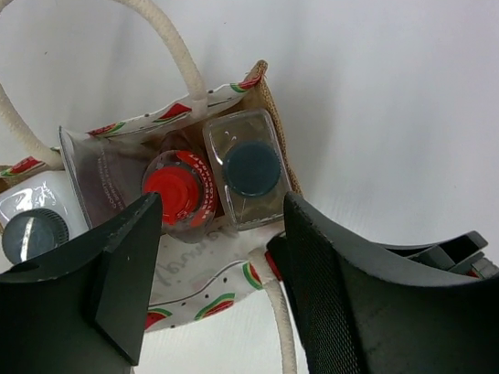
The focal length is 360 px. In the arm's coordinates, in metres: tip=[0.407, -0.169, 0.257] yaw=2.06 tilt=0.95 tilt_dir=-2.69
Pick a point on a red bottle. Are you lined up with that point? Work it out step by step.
Red bottle: pixel (174, 194)
Where the gripper would land, going straight down: (216, 195)
Offset right in the image: about -0.023 m
Offset up in the image: about 0.002 m
Image right, in the arm's axes = (cos(yaw), sin(yaw)) = (cos(2.06), sin(2.06)) = (-0.470, 0.883)
Image up, in the arm's axes = (-sin(yaw), cos(yaw)) = (-0.883, -0.470)
Move = offset right * image right + offset up * image up = -0.023 * (-0.470, 0.883) + 0.002 * (-0.883, -0.470) = (0.009, -0.021) m
Goal = tip + move = (0.407, -0.169) + (0.009, -0.021) = (0.416, -0.190) m
Length of the move = sqrt(0.009^2 + (-0.021)^2) = 0.023 m
Lined up (within 0.02 m)? 0.023 >= 0.02, so no
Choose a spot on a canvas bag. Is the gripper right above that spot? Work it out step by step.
Canvas bag: pixel (266, 101)
Where the gripper would land, going straight down: (216, 195)
Offset right in the image: about 0.032 m
Offset up in the image: about 0.061 m
Image right, in the arm's axes = (cos(yaw), sin(yaw)) = (cos(2.06), sin(2.06)) = (-0.470, 0.883)
Image up, in the arm's axes = (-sin(yaw), cos(yaw)) = (-0.883, -0.470)
Move = offset right * image right + offset up * image up = 0.032 * (-0.470, 0.883) + 0.061 * (-0.883, -0.470) = (-0.069, 0.000) m
Goal = tip + move = (0.407, -0.169) + (-0.069, 0.000) = (0.338, -0.169) m
Length of the move = sqrt((-0.069)^2 + 0.000^2) = 0.069 m
Lined up (within 0.02 m)? 0.069 >= 0.02, so no
